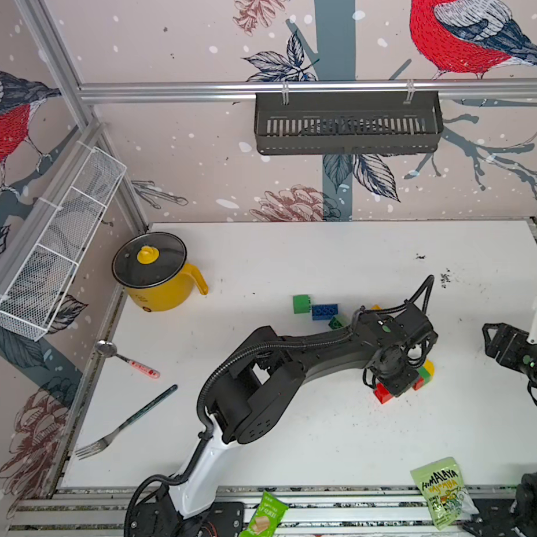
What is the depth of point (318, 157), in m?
1.118
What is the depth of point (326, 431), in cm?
85.9
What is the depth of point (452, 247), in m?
1.186
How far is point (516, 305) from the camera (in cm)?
104.9
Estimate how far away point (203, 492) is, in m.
0.621
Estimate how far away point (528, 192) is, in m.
1.202
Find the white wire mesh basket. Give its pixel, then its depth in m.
(71, 227), 0.949 m
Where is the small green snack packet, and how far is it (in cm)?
(267, 517), 74.5 cm
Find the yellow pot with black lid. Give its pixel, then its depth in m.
(153, 268), 1.008 m
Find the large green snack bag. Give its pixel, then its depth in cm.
(441, 482), 78.4 cm
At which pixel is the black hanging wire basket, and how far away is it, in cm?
(286, 122), 95.5 cm
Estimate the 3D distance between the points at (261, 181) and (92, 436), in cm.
72.2
